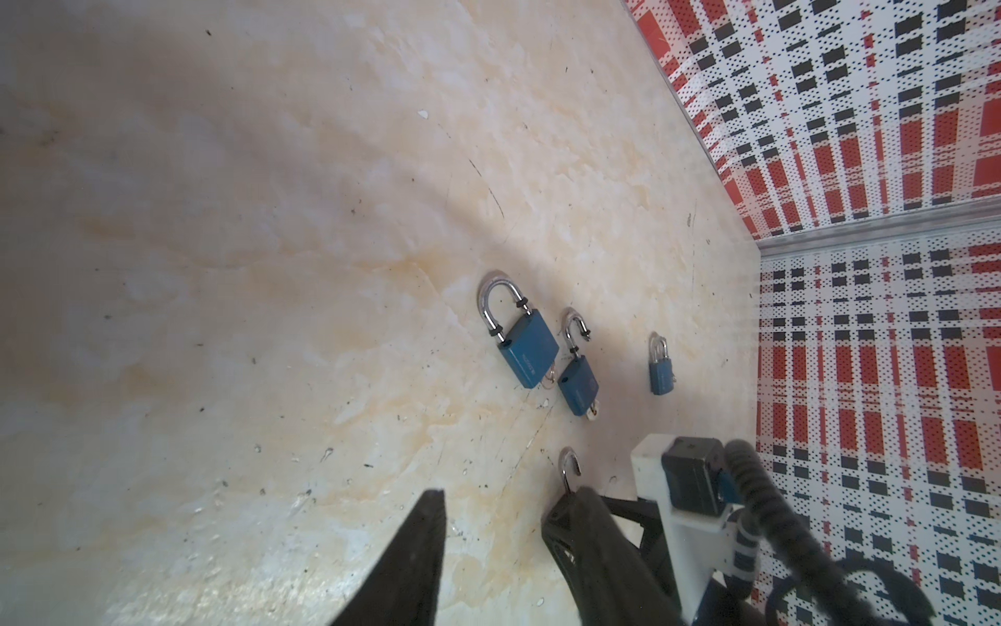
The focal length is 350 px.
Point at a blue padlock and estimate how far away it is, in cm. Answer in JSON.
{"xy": [529, 348], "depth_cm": 26.4}
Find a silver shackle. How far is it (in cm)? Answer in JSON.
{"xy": [495, 279], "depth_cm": 26.1}
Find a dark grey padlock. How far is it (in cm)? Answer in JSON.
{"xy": [662, 372], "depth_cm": 41.2}
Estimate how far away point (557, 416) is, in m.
0.304
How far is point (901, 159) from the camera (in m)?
0.582
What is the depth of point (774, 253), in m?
0.817
